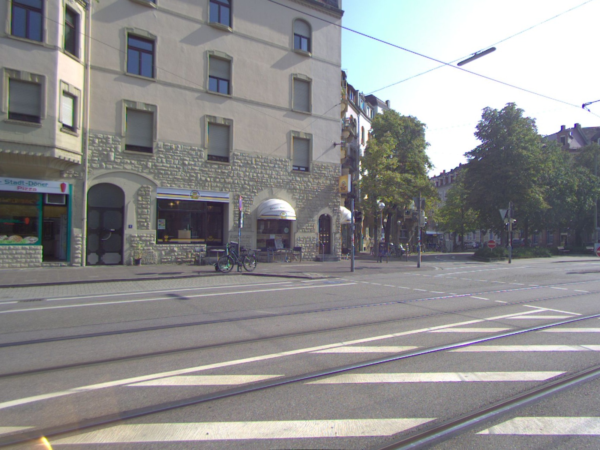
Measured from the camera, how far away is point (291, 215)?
20.6m

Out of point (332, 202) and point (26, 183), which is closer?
point (26, 183)

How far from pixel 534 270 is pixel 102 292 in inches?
674

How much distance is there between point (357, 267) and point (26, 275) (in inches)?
514

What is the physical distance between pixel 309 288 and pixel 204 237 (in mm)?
10538

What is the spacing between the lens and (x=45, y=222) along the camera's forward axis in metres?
19.8

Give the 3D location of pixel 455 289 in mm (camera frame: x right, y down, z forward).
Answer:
(4360, 1740, 10195)

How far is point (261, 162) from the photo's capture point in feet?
68.0

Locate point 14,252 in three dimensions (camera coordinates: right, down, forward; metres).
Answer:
(-11.38, 1.05, 15.11)

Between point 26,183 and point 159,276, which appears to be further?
point 26,183

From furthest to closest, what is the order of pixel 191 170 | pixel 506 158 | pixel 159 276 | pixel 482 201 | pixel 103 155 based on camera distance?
1. pixel 482 201
2. pixel 506 158
3. pixel 191 170
4. pixel 103 155
5. pixel 159 276

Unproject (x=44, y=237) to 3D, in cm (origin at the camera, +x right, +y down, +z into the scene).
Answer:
(-1328, 62, 1970)

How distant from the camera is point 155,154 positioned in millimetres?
17952

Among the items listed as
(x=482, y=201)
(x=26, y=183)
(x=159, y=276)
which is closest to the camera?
(x=159, y=276)

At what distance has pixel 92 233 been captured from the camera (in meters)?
16.8

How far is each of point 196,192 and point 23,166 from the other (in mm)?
6906

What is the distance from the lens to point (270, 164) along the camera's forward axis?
21025 millimetres

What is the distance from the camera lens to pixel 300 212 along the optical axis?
2193 cm

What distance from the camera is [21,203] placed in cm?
1821

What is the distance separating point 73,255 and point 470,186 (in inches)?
1266

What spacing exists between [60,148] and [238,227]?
850 centimetres

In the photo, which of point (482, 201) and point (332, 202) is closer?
point (332, 202)

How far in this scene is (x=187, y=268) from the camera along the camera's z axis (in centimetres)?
1569
